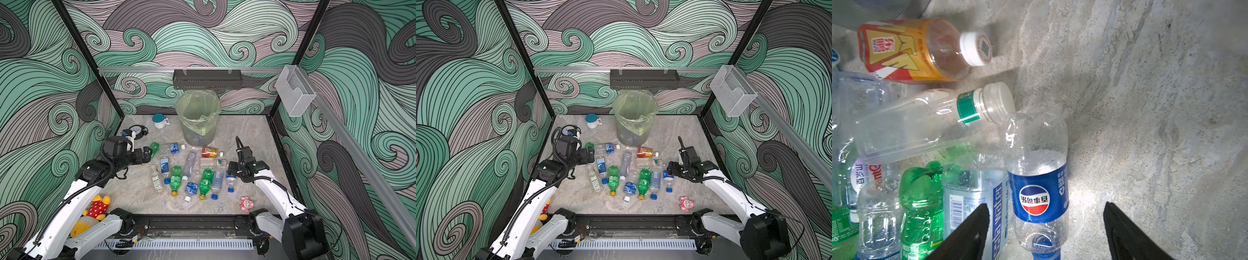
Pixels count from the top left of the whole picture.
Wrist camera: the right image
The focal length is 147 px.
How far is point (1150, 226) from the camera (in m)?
0.155
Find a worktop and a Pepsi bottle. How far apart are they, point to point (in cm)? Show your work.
Worktop: at (1146, 112), depth: about 14.9 cm
Pepsi bottle: at (1035, 157), depth: about 12.0 cm
Gap across the image: about 11.8 cm
Depth gap = 14.9 - 12.0 = 2.9 cm
Total distance = sqrt(gap across the image^2 + depth gap^2) = sqrt(11.8^2 + 2.9^2) = 12.2 cm
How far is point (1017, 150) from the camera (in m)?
0.121
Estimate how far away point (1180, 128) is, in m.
0.144
